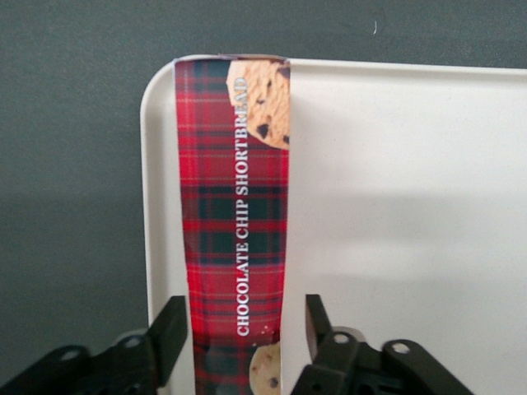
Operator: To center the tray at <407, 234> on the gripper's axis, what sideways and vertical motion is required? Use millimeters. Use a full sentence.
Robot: The in-plane displacement from the gripper axis to the tray at <407, 234> amounts to 103 mm right and 24 mm up.
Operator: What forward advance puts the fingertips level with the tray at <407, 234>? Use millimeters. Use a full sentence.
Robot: The gripper's remaining advance to be level with the tray at <407, 234> is 44 mm.
